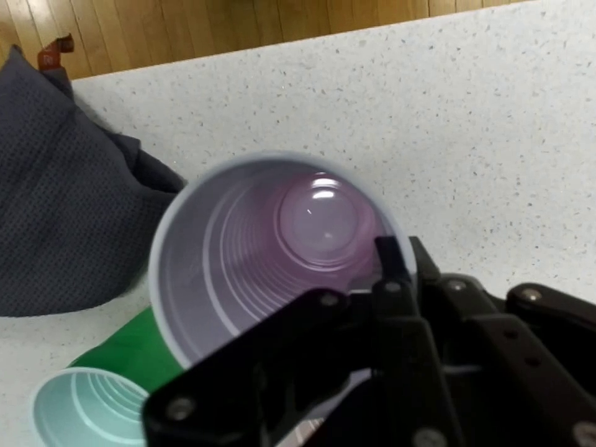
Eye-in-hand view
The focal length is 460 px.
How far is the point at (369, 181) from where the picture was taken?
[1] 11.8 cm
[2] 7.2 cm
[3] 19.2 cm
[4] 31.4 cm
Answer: [4]
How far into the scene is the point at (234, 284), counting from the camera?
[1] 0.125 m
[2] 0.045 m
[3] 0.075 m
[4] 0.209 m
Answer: [4]
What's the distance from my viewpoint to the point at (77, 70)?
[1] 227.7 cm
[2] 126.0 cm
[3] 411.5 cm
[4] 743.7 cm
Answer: [2]
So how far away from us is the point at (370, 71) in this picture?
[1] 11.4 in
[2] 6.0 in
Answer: [1]
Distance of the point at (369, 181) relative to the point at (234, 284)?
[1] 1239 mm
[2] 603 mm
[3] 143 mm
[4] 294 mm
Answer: [3]
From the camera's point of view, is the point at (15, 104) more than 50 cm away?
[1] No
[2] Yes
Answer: [1]
